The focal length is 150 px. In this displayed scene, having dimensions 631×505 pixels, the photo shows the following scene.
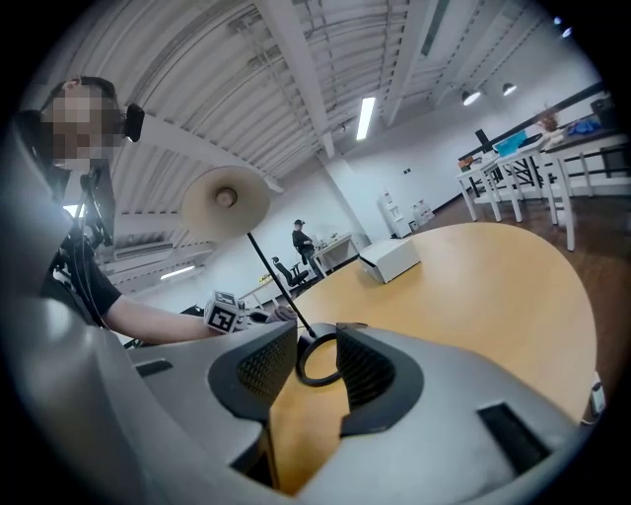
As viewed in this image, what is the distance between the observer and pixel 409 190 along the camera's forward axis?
323.4 centimetres

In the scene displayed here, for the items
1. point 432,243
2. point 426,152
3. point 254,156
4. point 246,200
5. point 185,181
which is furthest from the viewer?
point 426,152

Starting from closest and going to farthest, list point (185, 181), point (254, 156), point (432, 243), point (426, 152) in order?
point (432, 243) → point (185, 181) → point (254, 156) → point (426, 152)

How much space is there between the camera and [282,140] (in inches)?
95.12

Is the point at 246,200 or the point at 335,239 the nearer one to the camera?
the point at 246,200

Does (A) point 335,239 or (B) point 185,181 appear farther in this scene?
(A) point 335,239

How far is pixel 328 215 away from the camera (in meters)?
3.732

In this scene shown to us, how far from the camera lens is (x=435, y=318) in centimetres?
21.1

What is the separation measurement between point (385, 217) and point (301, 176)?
239.0 cm

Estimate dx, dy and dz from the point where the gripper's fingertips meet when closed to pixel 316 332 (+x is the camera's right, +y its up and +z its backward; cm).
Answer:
(0.5, -16.8, -25.3)

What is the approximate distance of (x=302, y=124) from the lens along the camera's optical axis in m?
2.224

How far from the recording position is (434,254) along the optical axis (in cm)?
40.2

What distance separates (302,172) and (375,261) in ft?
12.650

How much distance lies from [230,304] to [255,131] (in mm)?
2659

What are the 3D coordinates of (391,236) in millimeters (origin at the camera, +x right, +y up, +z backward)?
(1829, 309, -3441)

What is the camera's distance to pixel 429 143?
2891 millimetres

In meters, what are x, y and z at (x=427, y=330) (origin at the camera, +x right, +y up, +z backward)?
(0.186, -0.139, -0.199)

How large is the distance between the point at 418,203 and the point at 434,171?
1081mm

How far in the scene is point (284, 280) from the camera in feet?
13.488

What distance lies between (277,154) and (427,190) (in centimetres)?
368.7

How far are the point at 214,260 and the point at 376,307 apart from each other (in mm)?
5450

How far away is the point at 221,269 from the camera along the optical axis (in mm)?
4412

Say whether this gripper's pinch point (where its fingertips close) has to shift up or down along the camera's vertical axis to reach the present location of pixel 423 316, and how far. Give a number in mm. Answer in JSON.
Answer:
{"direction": "down", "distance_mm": 75}

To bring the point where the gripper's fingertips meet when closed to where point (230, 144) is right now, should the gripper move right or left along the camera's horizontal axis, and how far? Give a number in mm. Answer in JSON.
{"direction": "left", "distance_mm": 1355}

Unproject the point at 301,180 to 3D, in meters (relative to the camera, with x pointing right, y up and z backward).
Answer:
(-0.436, 1.782, -3.693)

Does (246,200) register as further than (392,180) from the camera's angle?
No

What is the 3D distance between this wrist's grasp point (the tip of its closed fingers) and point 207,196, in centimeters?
20.6
